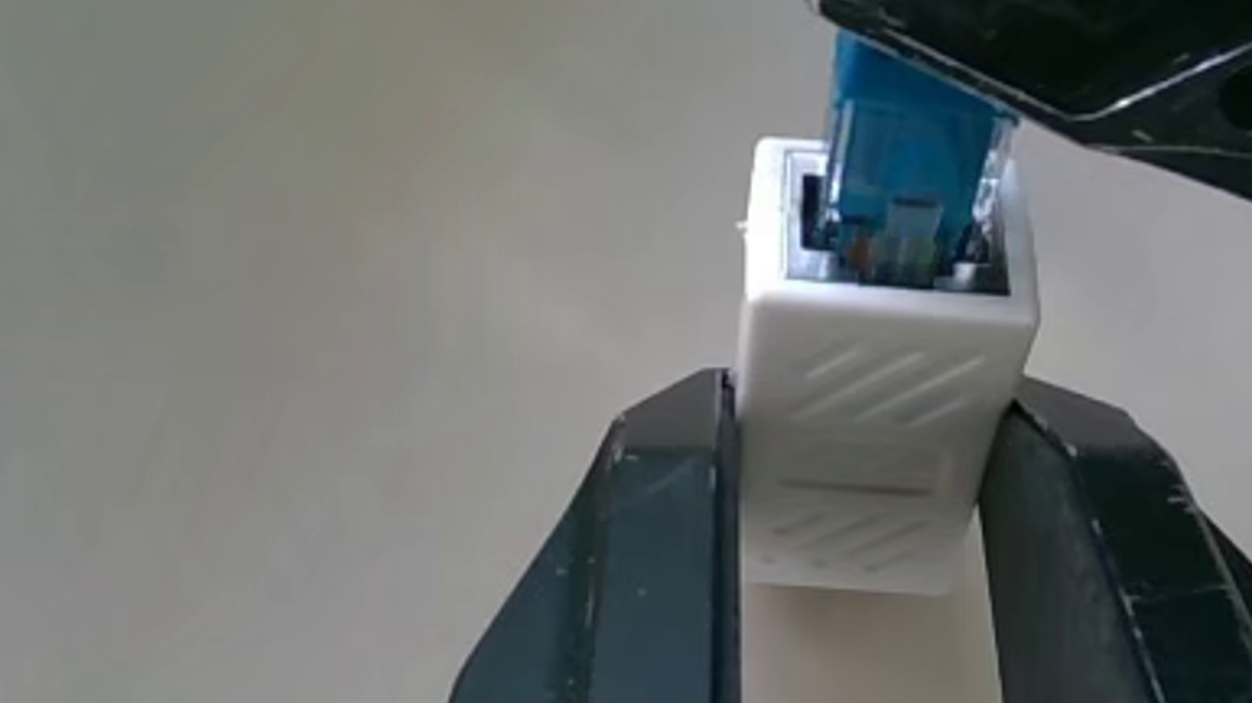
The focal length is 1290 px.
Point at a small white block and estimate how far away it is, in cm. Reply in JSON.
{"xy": [869, 388], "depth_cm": 9.0}
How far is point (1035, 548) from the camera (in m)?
0.08
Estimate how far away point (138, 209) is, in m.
0.12
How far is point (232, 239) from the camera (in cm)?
11.6
